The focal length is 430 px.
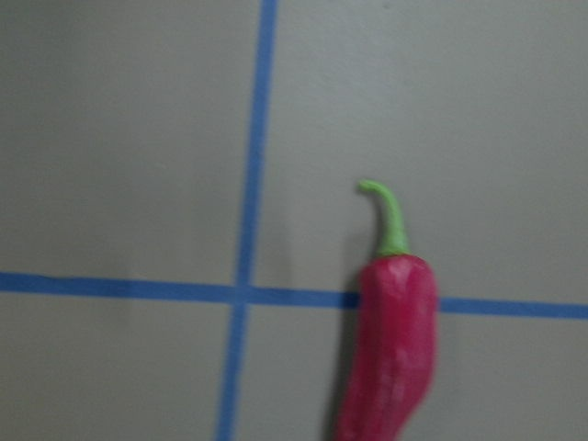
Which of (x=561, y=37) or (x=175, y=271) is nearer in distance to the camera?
(x=175, y=271)

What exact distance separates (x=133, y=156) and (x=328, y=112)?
0.372 ft

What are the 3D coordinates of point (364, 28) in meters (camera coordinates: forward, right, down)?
(0.262, 0.043, -0.120)

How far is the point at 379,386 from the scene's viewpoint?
218mm

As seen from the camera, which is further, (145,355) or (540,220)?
(540,220)

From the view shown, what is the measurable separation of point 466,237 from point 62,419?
0.814 feet

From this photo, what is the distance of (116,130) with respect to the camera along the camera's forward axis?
0.229m

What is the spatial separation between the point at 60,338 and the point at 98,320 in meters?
0.020

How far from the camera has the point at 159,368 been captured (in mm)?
227

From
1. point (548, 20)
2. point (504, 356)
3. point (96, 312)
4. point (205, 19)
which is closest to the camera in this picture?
point (96, 312)

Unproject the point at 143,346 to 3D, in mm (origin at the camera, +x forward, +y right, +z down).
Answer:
(226, -79, 66)

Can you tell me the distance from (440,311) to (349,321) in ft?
0.192

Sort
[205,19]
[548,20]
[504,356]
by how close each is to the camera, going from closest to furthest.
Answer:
[205,19] < [504,356] < [548,20]

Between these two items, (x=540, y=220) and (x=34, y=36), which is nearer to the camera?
(x=34, y=36)

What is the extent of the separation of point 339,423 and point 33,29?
0.267 m

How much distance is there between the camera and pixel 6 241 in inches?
8.49

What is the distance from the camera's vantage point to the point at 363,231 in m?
0.254

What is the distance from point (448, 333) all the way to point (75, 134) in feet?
0.794

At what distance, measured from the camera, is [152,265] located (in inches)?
9.01

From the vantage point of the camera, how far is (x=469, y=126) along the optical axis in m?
0.272

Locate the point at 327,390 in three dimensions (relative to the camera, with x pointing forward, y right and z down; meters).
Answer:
(0.244, 0.019, 0.096)

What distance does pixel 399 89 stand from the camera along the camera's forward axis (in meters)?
0.264

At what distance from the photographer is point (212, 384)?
0.231 m
